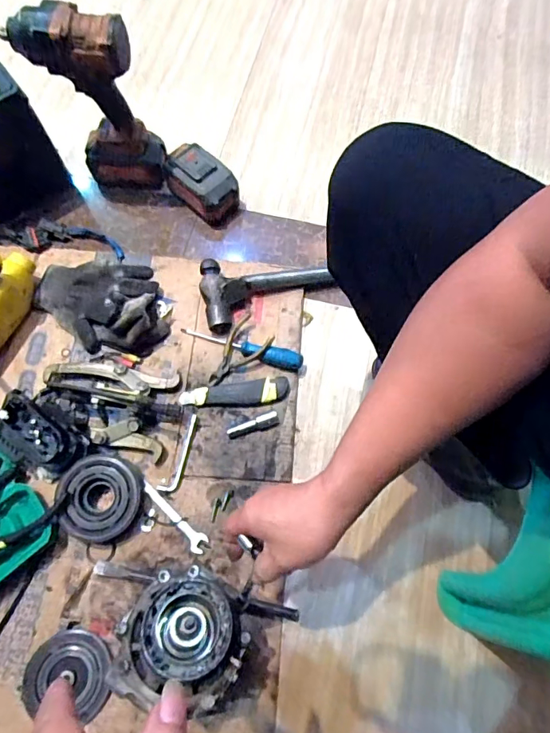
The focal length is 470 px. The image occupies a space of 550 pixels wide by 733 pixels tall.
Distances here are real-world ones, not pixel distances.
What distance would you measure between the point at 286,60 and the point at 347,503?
1.069 m

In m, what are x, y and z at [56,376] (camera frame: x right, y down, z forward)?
(-0.328, 0.015, 0.712)

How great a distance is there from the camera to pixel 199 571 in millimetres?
544

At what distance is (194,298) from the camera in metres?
0.779

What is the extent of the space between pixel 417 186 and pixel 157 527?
1.776 feet

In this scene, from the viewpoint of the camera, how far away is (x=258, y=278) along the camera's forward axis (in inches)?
29.77

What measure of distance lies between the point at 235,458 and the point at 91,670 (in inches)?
12.46

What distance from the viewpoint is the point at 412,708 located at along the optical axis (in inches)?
23.34

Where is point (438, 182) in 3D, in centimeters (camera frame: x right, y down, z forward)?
(13.6, -15.4, 38.7)

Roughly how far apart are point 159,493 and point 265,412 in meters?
0.191

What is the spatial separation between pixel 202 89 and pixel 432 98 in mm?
501

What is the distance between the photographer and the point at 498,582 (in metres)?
0.514

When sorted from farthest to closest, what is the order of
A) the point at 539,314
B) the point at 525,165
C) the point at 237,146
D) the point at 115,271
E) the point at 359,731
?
the point at 525,165
the point at 237,146
the point at 115,271
the point at 359,731
the point at 539,314

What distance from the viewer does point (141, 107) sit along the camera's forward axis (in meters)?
0.954

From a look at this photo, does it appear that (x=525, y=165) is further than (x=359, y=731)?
Yes

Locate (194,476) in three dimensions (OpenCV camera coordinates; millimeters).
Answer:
(-116, 160, 686)

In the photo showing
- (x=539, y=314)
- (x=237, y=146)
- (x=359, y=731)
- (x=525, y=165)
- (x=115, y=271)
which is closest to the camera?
(x=539, y=314)

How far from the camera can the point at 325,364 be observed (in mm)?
752

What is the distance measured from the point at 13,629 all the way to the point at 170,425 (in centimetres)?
32.7

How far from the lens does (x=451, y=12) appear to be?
3.538 ft

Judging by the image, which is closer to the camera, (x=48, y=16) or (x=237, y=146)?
(x=48, y=16)

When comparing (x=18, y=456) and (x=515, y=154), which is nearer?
(x=18, y=456)

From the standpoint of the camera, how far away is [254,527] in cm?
39.3
